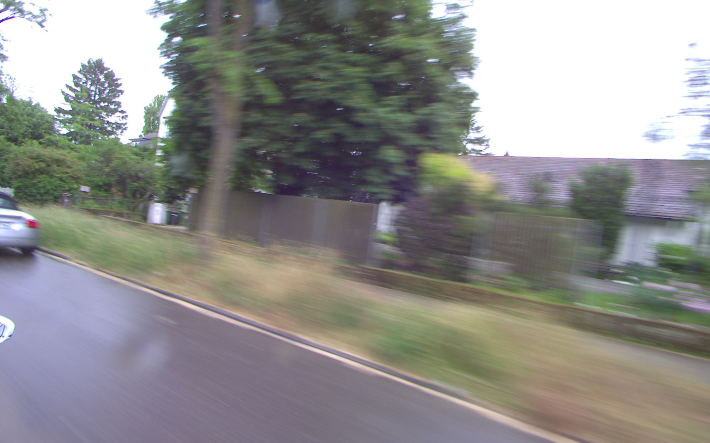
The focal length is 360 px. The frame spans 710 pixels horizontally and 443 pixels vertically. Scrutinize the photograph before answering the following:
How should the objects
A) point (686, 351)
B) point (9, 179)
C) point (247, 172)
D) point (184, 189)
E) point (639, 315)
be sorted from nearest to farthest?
point (686, 351), point (639, 315), point (184, 189), point (247, 172), point (9, 179)

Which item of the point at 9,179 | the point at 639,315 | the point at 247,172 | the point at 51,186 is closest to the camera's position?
the point at 639,315

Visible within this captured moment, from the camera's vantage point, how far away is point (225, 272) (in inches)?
252

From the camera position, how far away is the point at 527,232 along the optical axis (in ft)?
26.8

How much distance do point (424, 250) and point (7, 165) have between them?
3047 centimetres

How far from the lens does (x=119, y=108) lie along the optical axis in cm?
5766

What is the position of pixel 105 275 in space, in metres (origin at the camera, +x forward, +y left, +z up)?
(7.27, 5.01, -0.85)

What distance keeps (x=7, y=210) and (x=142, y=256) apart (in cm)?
340

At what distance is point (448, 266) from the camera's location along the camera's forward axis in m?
8.42

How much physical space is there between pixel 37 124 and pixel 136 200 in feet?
105

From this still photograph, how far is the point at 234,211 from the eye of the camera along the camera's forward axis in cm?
1225

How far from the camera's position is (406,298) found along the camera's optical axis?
7.88 metres

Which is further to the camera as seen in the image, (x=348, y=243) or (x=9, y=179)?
(x=9, y=179)

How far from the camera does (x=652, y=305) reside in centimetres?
689

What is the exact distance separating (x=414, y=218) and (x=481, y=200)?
1.95 meters

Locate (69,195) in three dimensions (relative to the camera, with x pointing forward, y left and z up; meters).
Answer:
(19.94, 15.69, 1.91)

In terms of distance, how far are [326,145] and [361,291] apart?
5.69m

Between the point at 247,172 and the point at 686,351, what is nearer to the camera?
the point at 686,351

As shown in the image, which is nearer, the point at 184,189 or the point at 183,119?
the point at 183,119

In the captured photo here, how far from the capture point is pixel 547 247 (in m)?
7.47

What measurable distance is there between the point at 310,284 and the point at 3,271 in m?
5.45

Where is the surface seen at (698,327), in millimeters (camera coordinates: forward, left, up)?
(6483, -6074, -1646)

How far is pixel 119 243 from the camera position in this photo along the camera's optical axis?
793cm
